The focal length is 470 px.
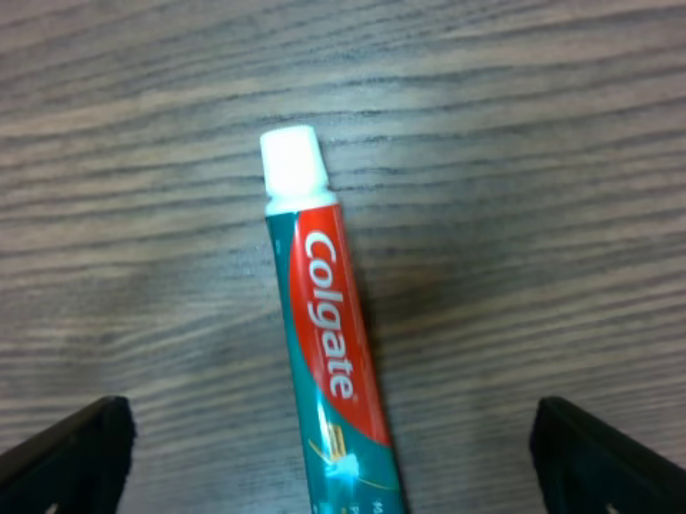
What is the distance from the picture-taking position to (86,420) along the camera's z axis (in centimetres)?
7.9

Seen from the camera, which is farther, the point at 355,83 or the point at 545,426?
the point at 355,83

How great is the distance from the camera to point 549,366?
146mm

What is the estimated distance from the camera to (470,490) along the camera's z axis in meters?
0.148

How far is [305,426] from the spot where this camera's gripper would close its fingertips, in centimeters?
3.9

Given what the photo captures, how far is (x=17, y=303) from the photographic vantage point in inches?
5.79

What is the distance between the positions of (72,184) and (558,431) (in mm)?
150

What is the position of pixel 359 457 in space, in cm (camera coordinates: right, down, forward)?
(0.4, 5.5, 12.8)

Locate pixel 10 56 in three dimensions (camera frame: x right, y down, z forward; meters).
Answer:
(-0.106, -0.064, 0.142)

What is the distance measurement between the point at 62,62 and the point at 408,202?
11.8 centimetres

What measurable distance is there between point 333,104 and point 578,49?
7.5 centimetres

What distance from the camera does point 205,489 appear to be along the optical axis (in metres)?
0.150

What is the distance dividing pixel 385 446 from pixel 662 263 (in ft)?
0.329

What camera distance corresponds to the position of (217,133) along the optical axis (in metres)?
0.143

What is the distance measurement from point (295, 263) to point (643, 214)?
0.106 m

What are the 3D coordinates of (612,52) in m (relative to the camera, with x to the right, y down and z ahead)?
(0.080, -0.061, 0.140)

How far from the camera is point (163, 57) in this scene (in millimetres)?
142

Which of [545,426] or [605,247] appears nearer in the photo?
[545,426]

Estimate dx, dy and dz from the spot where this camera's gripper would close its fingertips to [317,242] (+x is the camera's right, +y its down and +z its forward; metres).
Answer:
(-0.003, -0.039, 0.031)

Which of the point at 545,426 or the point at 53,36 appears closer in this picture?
the point at 545,426

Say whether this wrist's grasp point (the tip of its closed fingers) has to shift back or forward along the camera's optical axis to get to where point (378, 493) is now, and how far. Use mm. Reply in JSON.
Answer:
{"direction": "forward", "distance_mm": 34}

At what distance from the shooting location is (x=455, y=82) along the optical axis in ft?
0.462

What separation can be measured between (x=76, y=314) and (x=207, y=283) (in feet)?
0.148

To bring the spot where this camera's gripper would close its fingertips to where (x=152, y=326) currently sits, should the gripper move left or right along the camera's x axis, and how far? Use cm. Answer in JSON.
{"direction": "left", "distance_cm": 5.8}

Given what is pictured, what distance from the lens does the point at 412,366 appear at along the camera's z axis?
0.146m
